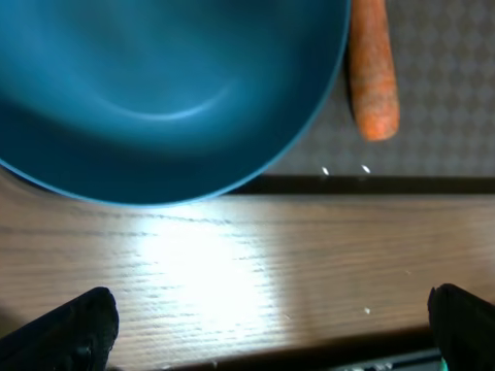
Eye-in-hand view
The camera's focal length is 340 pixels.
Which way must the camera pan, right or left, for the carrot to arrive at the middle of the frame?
Right.
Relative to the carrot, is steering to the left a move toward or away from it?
Away from.
